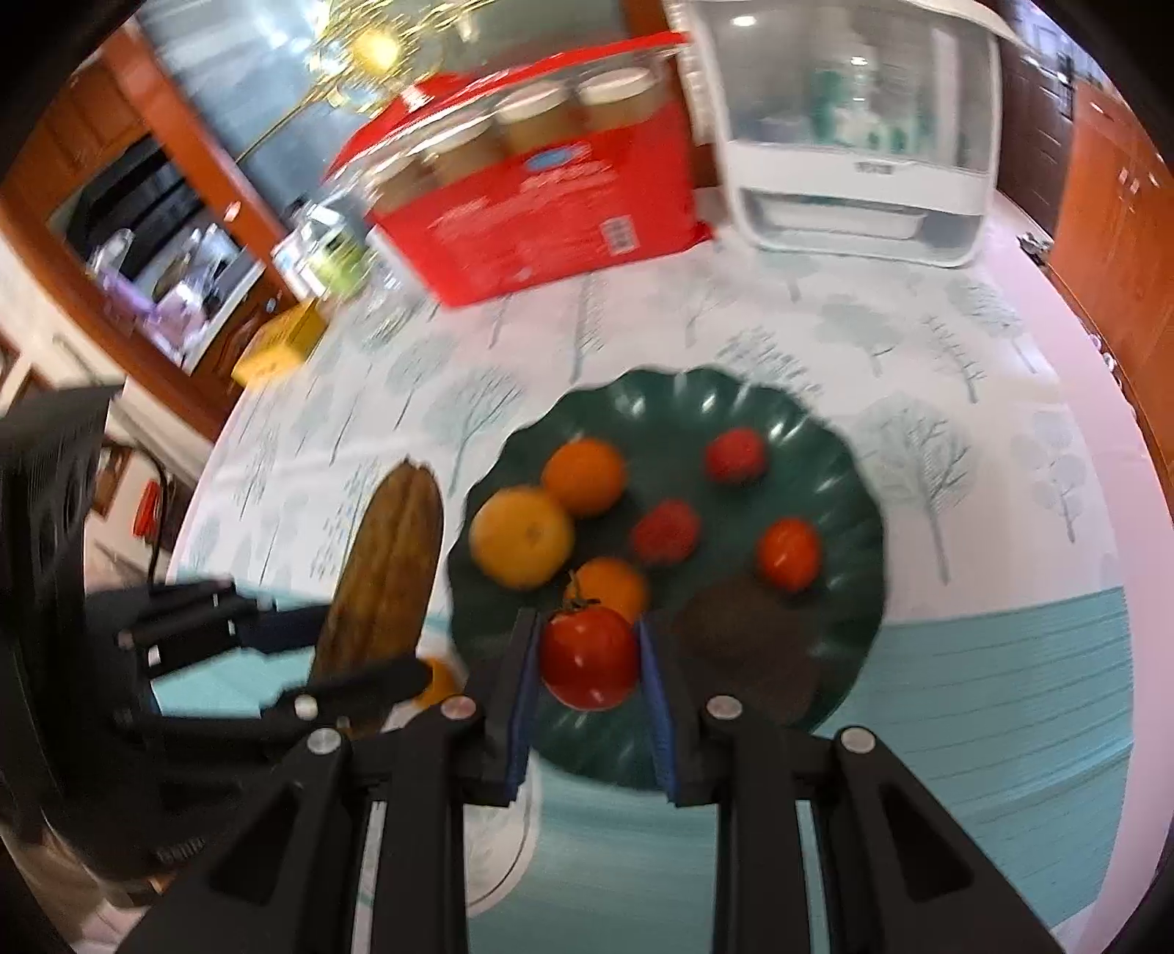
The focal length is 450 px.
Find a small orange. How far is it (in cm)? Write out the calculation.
Location: (585, 475)
Endpoints: (559, 447), (614, 504)
Span in the image = √((614 - 559)² + (504 - 447)²) = 79 px
Physical span ≈ 4.5 cm
Distance = focal length × physical span / span in the image = 450 × 4.5 / 79 = 25.6 cm
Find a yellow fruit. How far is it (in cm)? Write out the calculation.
Location: (519, 534)
Endpoints: (485, 573), (556, 502)
Span in the image = √((556 - 485)² + (573 - 502)²) = 100 px
Physical span ≈ 5.3 cm
Distance = focal length × physical span / span in the image = 450 × 5.3 / 100 = 23.9 cm
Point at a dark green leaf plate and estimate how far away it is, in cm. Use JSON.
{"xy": [662, 419], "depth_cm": 27.4}
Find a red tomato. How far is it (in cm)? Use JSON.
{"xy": [588, 654], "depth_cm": 10.6}
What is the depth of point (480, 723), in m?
0.075
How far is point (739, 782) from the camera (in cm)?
5.8
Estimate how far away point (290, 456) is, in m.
0.425
